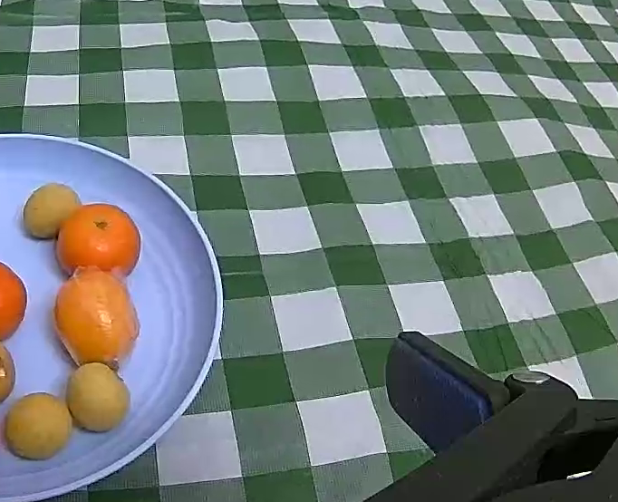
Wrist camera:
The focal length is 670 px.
**Question:** please estimate depth for the spot at pixel 18,345
**Answer:** 27.4 centimeters

**Question:** What's nearer the camera in this picture, the spot at pixel 152,435 or the spot at pixel 176,304?
**Answer:** The spot at pixel 152,435

**Question:** Estimate depth: the spot at pixel 275,279.
**Answer:** 33.3 centimeters

**Question:** How far off is the spot at pixel 129,111 from whoever took this picture?
**Answer:** 38.7 centimeters

**Question:** Check which of the spot at pixel 534,342 and the spot at pixel 492,8 is farther from the camera.
**Answer:** The spot at pixel 492,8

